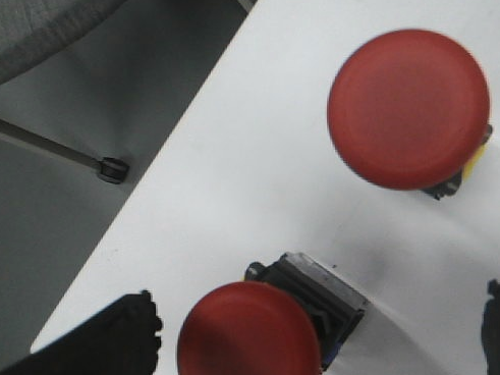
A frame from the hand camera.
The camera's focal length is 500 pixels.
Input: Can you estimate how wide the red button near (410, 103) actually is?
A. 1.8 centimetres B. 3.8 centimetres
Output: B.
